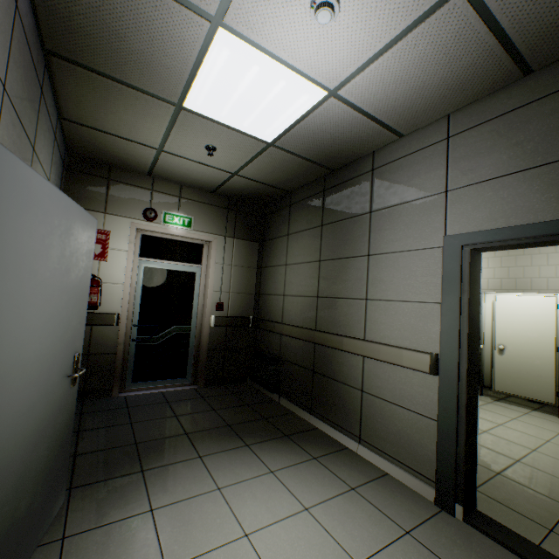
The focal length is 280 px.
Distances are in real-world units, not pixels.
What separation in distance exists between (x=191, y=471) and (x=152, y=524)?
1.95 feet

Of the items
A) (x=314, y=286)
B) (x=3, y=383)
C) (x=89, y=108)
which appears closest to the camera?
(x=3, y=383)

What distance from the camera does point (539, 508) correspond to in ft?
7.50

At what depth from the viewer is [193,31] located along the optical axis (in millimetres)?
1867

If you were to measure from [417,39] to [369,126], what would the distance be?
2.99 feet

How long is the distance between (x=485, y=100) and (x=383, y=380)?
259cm

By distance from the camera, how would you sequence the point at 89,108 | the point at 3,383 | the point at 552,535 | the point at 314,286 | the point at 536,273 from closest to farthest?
the point at 3,383
the point at 552,535
the point at 89,108
the point at 314,286
the point at 536,273

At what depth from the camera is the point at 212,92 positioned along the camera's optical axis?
2.41m

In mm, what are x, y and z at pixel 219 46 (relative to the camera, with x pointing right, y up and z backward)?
(-421, 1636, -1965)

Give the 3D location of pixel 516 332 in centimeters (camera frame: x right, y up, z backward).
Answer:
(415, -92, -489)

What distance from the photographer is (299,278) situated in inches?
163

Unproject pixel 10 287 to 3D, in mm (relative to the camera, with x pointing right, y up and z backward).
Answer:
(-1114, -34, -1159)

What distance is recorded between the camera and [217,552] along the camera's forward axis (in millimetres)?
1695

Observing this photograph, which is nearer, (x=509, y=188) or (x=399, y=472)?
(x=509, y=188)

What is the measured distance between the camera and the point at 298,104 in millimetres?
2486

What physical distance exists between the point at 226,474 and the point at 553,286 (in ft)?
22.2

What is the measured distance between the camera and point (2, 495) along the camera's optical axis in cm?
123

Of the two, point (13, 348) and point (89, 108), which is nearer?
point (13, 348)

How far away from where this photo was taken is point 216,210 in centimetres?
489

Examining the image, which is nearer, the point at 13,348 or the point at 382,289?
the point at 13,348

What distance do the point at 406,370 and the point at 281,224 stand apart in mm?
2972

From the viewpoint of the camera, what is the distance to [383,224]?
297cm

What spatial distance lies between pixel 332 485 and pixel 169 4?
12.1ft
